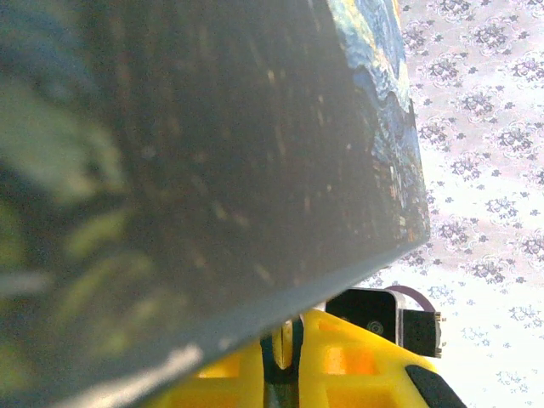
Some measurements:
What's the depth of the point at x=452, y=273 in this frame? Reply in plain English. The point at x=452, y=273 lies at roughly 60.5 cm from the camera.
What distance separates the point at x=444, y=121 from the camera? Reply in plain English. The estimated depth of the point at x=444, y=121 from the camera is 60.8 cm.
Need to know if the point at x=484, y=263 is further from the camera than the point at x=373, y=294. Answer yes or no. Yes.
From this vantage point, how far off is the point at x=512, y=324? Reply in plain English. The range from the camera to the point at x=512, y=324 is 56.7 cm.
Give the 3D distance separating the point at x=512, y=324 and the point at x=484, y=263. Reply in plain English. The distance of the point at x=512, y=324 from the point at x=484, y=263 is about 10.9 cm.
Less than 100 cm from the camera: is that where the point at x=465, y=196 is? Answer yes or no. Yes.
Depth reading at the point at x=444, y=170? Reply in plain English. The estimated depth of the point at x=444, y=170 from the camera is 60.9 cm.
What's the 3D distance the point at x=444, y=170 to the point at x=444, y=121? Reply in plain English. Straight-line distance, the point at x=444, y=170 to the point at x=444, y=121: 8.9 cm.
